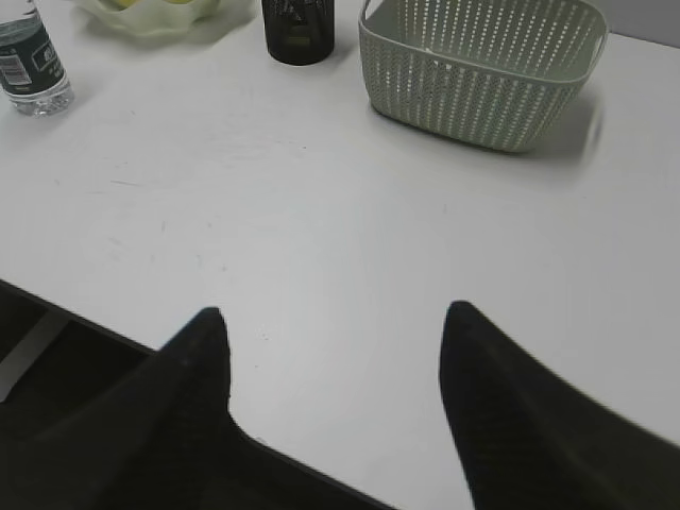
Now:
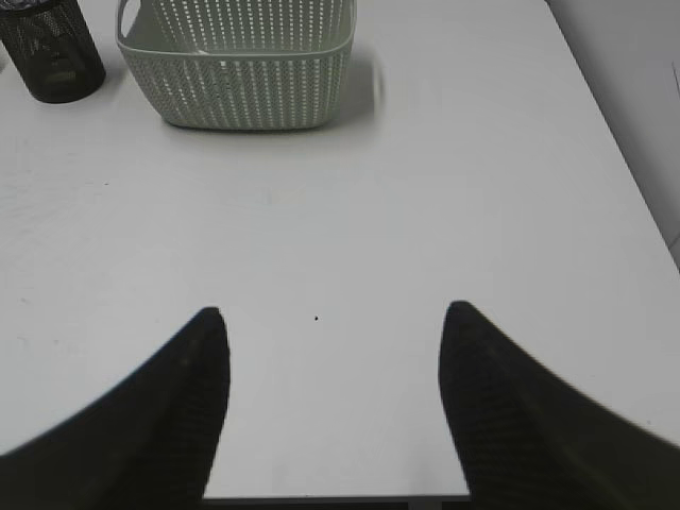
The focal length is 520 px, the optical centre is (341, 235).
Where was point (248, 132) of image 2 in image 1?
[444, 138]
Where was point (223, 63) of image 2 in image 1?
[449, 66]
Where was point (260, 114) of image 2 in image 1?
[464, 124]
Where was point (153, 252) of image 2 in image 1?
[323, 221]
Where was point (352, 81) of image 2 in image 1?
[567, 117]
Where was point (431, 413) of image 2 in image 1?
hidden
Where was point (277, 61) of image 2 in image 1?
[503, 78]
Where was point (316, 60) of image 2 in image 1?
[542, 87]
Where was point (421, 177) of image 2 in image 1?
[612, 240]
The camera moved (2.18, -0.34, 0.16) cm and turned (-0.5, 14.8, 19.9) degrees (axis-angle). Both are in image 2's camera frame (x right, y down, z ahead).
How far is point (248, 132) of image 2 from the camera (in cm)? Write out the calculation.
Same point in image 1: (444, 138)
Lens distortion: small
Without the rotation = (444, 138) rotated by (0.5, -14.8, -19.9) degrees = (271, 128)
Shift in x = 271 − 248 = 23 px
Pixels from centre = 271 − 341 = -70 px
Depth = (focal length × move right − pixels from centre × move ahead) ÷ shift = (520 × 2.18 − (-70) × 0.16) ÷ 23 = (1133.6 − (-11.2)) ÷ 23 = 1144.8 ÷ 23 = 49.8 cm
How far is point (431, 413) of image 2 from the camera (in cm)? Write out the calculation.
Same point in image 1: hidden, so can't triangulate
Depth by eye ≈ 33.4 cm
